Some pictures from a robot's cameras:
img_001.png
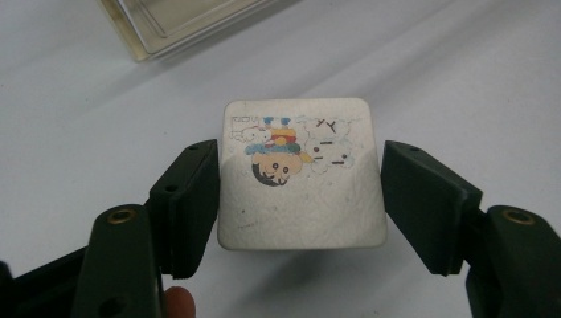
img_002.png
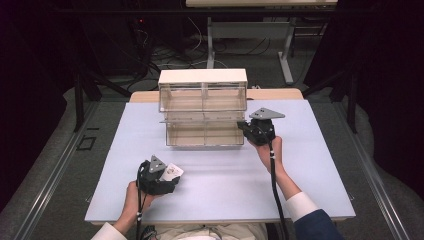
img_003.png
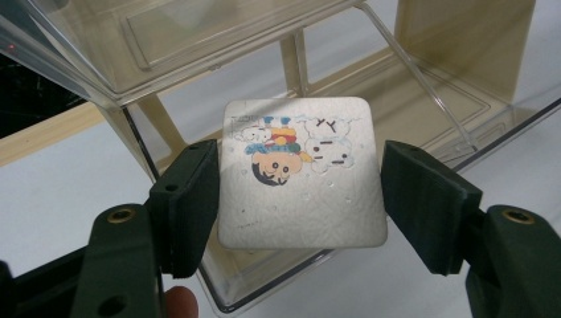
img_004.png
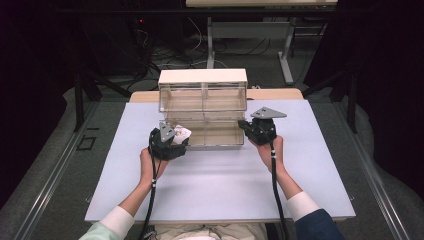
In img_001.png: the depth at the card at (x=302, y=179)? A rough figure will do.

92 mm

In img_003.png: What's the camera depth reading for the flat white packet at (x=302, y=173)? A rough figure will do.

92 mm

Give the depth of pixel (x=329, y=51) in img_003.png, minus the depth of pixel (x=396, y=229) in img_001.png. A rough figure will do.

211 mm

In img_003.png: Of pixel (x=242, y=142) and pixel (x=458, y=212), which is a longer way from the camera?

Pixel (x=242, y=142)

